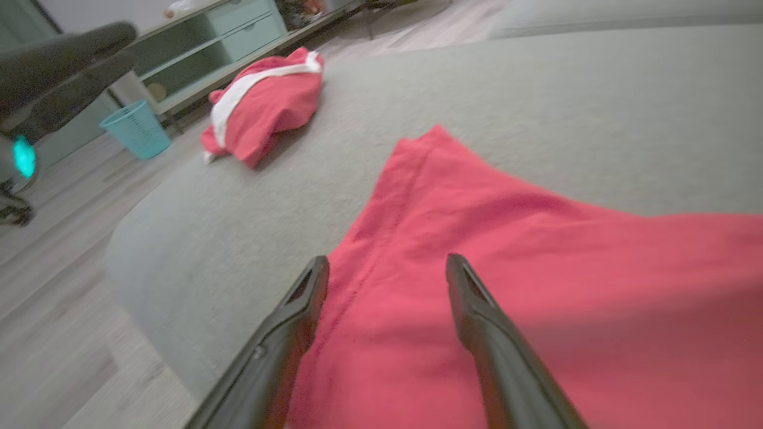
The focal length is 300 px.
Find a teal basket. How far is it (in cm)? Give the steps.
Position in the image: (137, 128)
Edges: (123, 145), (155, 115)
Apparent size = √((155 - 123)² + (145 - 115)²) = 44 px
Actual size ≈ 22.4 cm
Depth = focal length × actual size / apparent size = 300 × 22.4 / 44 = 152.7 cm
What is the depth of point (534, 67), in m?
0.250
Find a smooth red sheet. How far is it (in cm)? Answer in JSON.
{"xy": [536, 238], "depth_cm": 11.6}
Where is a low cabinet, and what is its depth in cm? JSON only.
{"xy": [208, 41], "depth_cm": 168.5}
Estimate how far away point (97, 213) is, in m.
1.261
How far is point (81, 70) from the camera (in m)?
0.140
